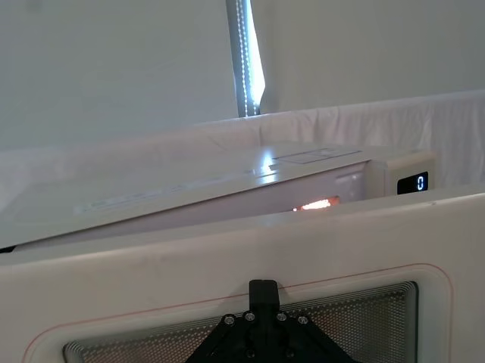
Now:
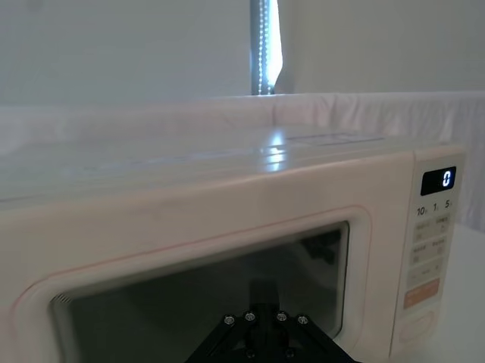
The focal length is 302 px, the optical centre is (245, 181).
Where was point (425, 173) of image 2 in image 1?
[399, 180]
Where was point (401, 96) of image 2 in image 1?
[379, 105]
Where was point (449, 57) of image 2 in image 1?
[422, 63]
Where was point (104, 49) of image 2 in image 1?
[95, 86]
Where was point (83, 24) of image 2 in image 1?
[74, 65]
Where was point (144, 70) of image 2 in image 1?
[134, 102]
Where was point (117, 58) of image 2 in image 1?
[107, 93]
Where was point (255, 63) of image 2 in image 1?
[239, 86]
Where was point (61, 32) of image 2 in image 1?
[54, 74]
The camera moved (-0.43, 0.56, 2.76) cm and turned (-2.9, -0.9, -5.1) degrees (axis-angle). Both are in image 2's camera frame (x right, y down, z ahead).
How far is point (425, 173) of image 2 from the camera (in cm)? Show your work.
Match in image 1: (399, 180)
Lens distortion: small
Without the rotation = (399, 180) rotated by (2.9, 0.9, 5.1) degrees = (405, 179)
Shift in x = 405 - 425 = -20 px
Pixels from centre = 405 - 245 = 160 px
Depth = (focal length * move right - pixels from centre * move ahead) / shift = (302 * (-0.43) - 160 * 2.76) / (-20) = (-129.86 - 441.6) / (-20) = -571.46 / (-20) = 28.6 cm
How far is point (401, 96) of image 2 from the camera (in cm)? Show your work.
Match in image 1: (379, 105)
Lens distortion: small
Without the rotation = (379, 105) rotated by (2.9, 0.9, 5.1) degrees = (394, 101)
Shift in x = 394 - 401 = -7 px, too small to triangulate
Depth by eye: about 70.0 cm
